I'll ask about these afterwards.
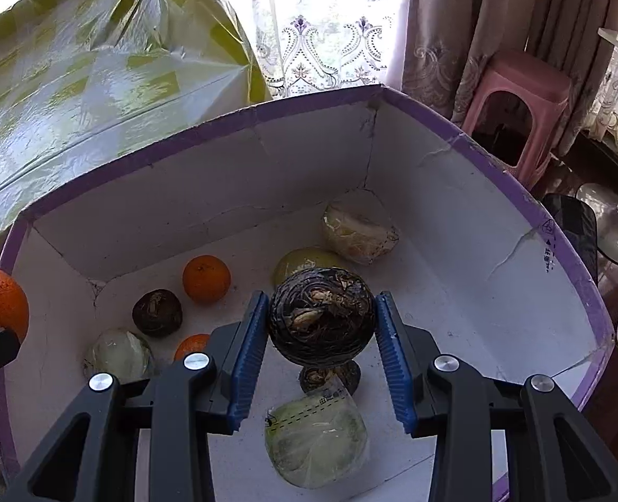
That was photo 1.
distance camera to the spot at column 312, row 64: 95 cm
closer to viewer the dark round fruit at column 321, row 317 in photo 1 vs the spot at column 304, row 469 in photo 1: the dark round fruit at column 321, row 317 in photo 1
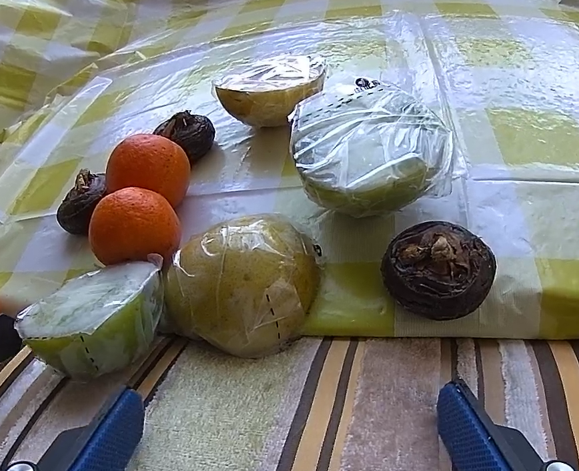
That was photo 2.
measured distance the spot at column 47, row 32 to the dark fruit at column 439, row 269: 58 cm
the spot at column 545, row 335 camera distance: 13 cm
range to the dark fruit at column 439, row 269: 13 cm
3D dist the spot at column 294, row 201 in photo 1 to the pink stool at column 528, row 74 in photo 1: 91 cm
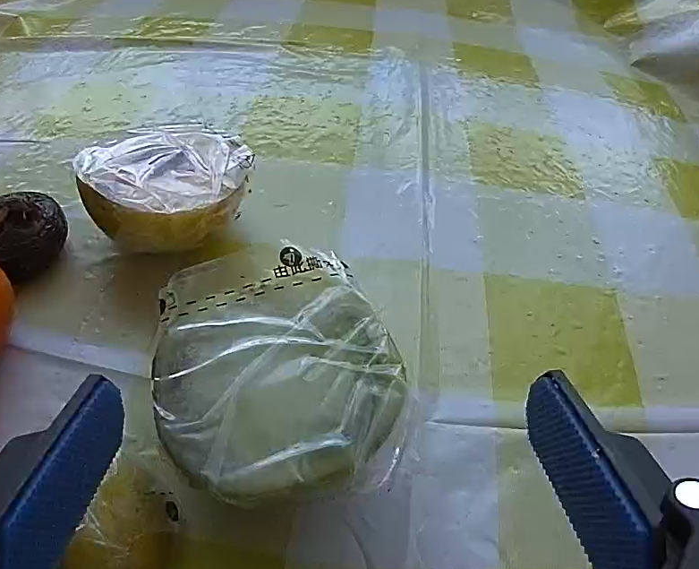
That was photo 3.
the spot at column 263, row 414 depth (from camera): 12 cm
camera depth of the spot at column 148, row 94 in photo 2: 34 cm
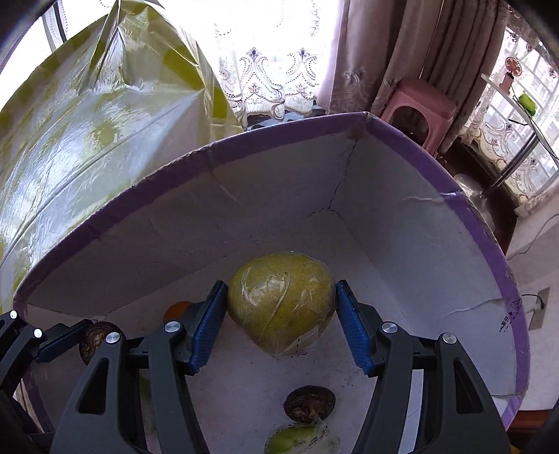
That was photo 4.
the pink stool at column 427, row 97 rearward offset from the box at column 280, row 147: 48 cm
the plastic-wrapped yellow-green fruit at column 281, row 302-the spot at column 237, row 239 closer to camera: the plastic-wrapped yellow-green fruit at column 281, row 302
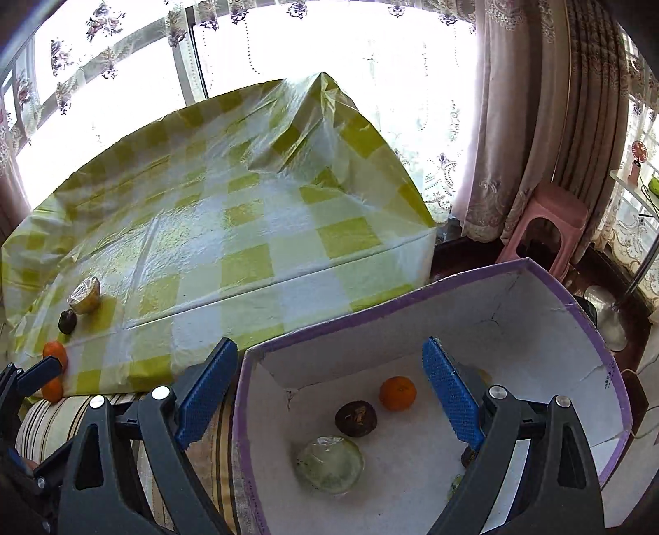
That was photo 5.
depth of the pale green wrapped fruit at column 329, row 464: 18 cm
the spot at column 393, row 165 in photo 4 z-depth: 12 cm
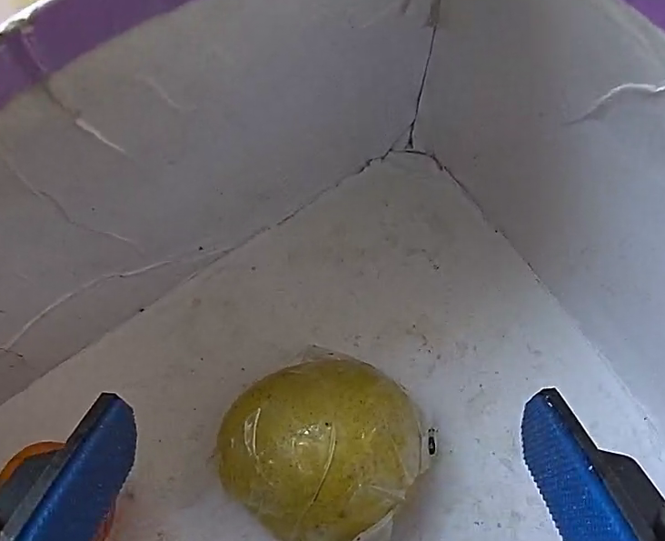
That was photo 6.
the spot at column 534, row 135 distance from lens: 15 cm
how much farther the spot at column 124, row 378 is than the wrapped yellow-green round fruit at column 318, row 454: 3 cm
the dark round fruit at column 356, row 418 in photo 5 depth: 22 cm
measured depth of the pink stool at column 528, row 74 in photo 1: 70 cm
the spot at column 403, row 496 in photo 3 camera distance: 15 cm
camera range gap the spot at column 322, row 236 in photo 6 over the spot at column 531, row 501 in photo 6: 3 cm
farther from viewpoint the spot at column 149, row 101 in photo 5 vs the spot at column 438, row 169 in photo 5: the spot at column 438, row 169 in photo 5
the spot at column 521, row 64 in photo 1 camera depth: 73 cm
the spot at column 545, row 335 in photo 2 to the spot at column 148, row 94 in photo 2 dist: 34 cm
